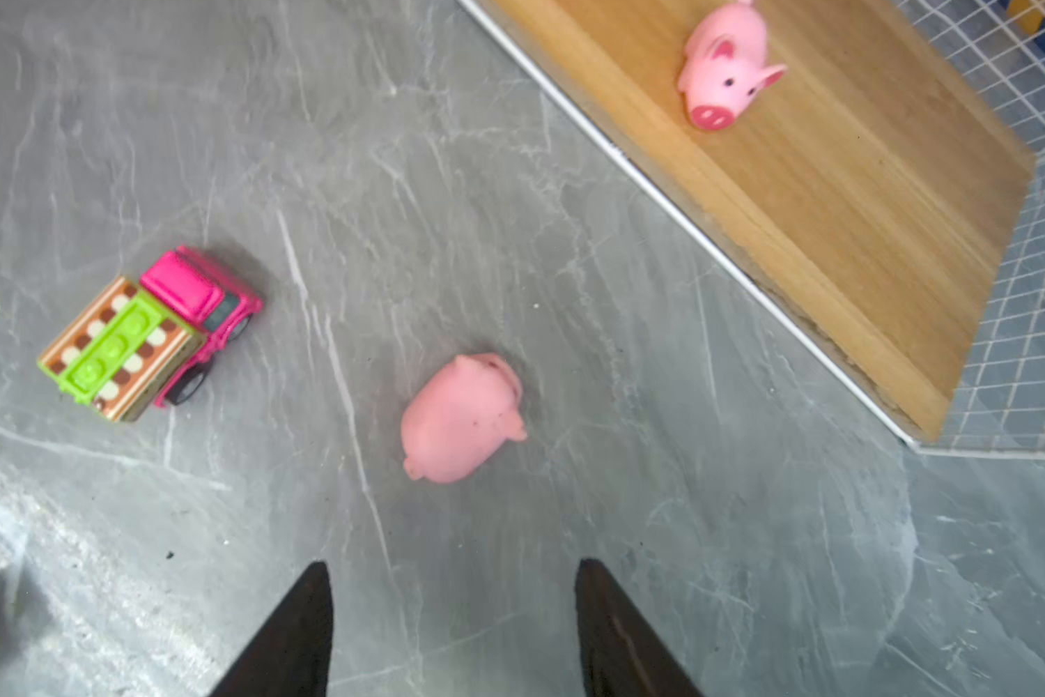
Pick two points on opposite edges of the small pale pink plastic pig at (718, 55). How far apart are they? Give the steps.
Actual size ~ 3.7 cm
Opposite edges: (694, 30), (755, 95)
Size in the image = sqrt((755 - 694)**2 + (95 - 30)**2) = 89 px
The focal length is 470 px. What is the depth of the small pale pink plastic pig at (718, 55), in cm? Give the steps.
Depth = focal length * actual size / size in the image = 470 * 3.7 / 89 = 19.5 cm
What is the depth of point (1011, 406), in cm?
24.1
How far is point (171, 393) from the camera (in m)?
0.142
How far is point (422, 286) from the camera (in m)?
0.179
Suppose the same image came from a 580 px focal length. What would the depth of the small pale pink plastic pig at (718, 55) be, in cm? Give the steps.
Depth = focal length * actual size / size in the image = 580 * 3.7 / 89 = 24.1 cm
